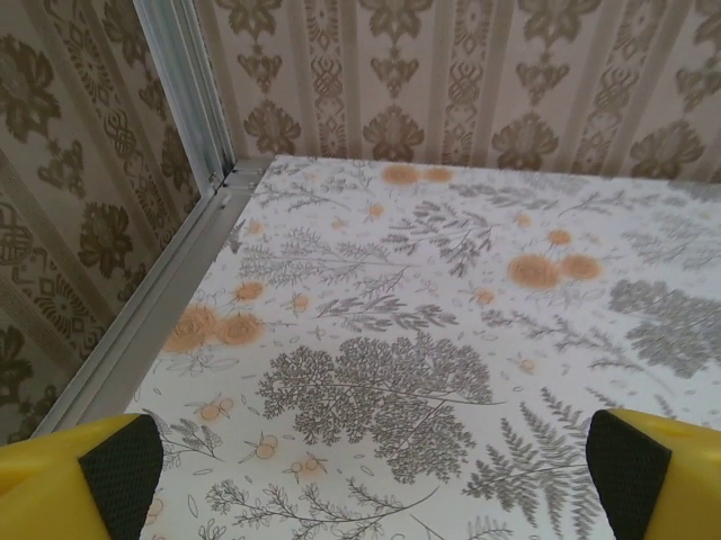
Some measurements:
Could you tell me how far apart the floral table seen at (383, 281) and the spot at (628, 443) really are? -> 28.8 centimeters
is the spot at (628, 443) closer than 10 centimeters to the camera
(Y/N) -> Y
How far off is the floral table seen at (383, 281) from whoever took this picture? -> 36.5 centimeters
Taking 19 centimeters as the threshold, is the spot at (95, 192) beyond it from the camera? (Y/N) -> Y
Between the spot at (143, 239) and the spot at (12, 183), which is further from where the shot was taken? -> the spot at (143, 239)
Estimate the distance between the camera and the spot at (149, 513). -> 24.5 centimeters
Tell me how far into the scene the spot at (540, 307) sits, measured from the camera. -> 33.9 centimeters
If I'm looking through this camera, how far away is the spot at (185, 356)? -> 32.0 centimeters
